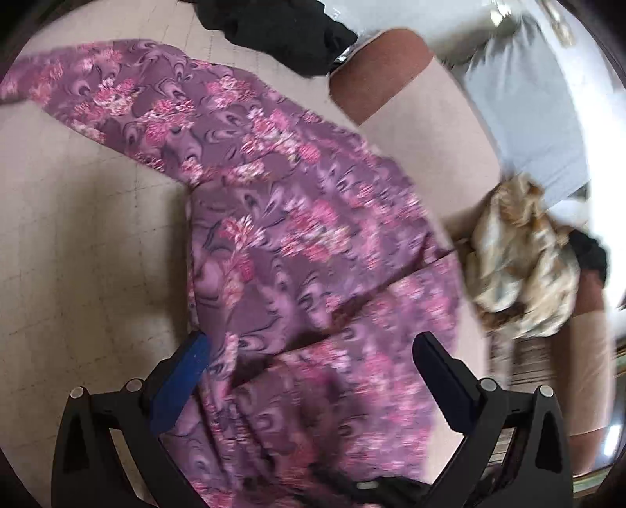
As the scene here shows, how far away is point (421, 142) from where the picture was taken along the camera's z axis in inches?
16.90

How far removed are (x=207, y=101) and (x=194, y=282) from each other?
15.8 cm

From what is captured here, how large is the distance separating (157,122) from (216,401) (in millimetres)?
210

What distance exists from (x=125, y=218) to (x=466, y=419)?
0.674ft

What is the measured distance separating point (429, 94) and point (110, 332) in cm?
58.3

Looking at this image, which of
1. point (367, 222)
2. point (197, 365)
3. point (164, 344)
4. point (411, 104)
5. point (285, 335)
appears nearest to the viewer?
point (197, 365)

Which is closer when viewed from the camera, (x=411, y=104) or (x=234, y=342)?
(x=234, y=342)

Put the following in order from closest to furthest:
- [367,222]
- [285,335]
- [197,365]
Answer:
[197,365] < [285,335] < [367,222]

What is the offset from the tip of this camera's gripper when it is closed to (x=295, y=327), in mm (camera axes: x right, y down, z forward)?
(-12, 15, 53)

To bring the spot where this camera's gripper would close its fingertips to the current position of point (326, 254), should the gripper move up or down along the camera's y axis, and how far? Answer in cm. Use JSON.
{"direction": "up", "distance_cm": 4.3}

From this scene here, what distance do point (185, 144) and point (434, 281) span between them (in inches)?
14.07

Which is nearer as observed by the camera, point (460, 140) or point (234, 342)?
point (234, 342)

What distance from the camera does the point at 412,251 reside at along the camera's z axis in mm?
316

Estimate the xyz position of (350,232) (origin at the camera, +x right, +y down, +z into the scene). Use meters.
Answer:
(0.037, -0.030, 0.231)

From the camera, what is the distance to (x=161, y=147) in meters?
0.144

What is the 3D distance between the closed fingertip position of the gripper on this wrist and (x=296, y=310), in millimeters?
57

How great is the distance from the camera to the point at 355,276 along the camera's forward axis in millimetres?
231

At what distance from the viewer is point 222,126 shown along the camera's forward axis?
167 mm

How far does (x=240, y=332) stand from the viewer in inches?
5.77

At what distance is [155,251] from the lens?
0.135 m

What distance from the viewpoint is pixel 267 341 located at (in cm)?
16.3

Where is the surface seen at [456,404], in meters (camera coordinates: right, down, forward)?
(0.050, 0.049, 0.062)

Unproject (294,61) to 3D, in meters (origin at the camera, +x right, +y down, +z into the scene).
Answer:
(-0.027, -0.312, 0.275)

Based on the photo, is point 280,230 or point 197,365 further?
point 280,230

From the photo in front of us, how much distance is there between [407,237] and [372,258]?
94 millimetres

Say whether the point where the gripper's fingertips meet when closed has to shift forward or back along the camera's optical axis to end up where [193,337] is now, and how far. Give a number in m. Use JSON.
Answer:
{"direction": "back", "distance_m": 0.037}

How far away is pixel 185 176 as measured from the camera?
15.4 cm
